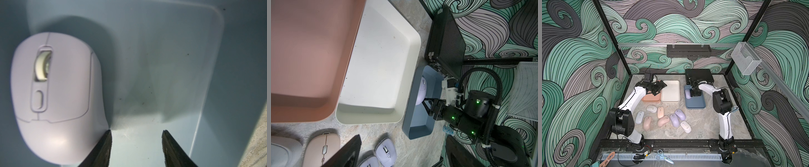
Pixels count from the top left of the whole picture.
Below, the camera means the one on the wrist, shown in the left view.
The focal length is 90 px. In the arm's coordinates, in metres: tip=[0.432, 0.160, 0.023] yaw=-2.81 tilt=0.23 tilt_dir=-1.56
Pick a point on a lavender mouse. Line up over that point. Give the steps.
Lavender mouse: pixel (57, 98)
Where the gripper would land: (135, 126)
Offset right in the picture: about -0.052 m
Offset up in the picture: about 0.049 m
Picture right, in the arm's axes = (cos(yaw), sin(yaw)) = (cos(-2.81), sin(-2.81)) = (-0.946, -0.326)
Picture up, in the arm's axes = (-sin(yaw), cos(yaw)) = (0.326, -0.946)
Move = offset right * picture right + offset up * picture up = -0.052 * (-0.946, -0.326) + 0.049 * (0.326, -0.946) = (0.065, -0.029) m
New position = tip + move = (0.432, 0.160) + (0.065, -0.029) = (0.497, 0.131) m
Length of the move = sqrt(0.065^2 + (-0.029)^2) = 0.071 m
Lined up to begin with (within 0.02 m)? 0.071 >= 0.02, so no
